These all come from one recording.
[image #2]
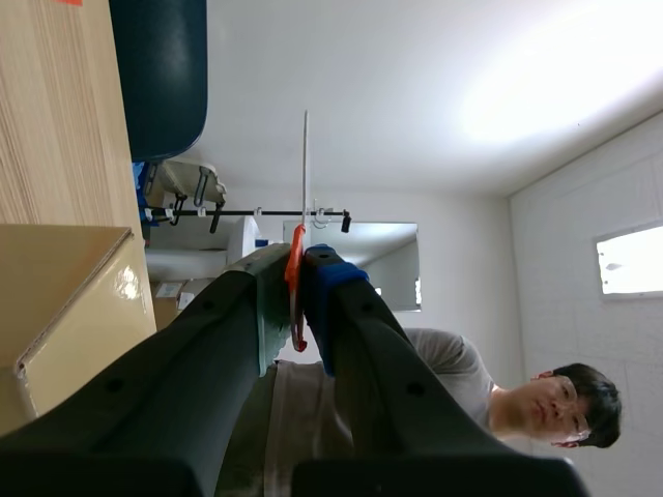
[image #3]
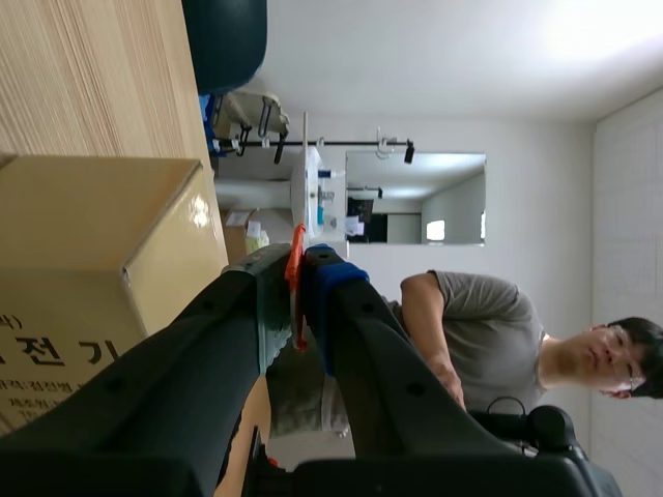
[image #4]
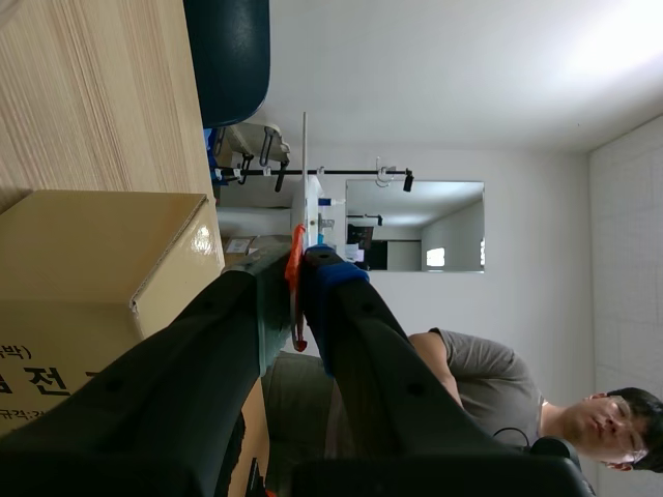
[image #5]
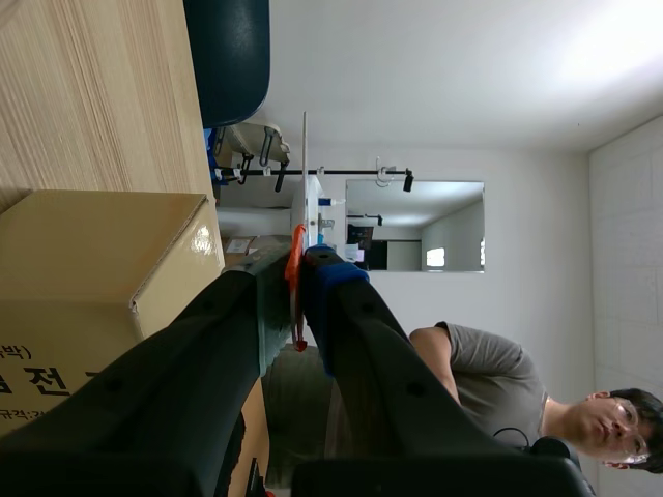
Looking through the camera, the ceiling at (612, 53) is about 1510 mm away.
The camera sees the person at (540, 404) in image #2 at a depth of 831 mm.
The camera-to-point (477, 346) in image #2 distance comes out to 2586 mm.
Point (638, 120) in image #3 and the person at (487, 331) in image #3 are 1879 mm apart.
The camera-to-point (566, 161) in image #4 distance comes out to 2532 mm.
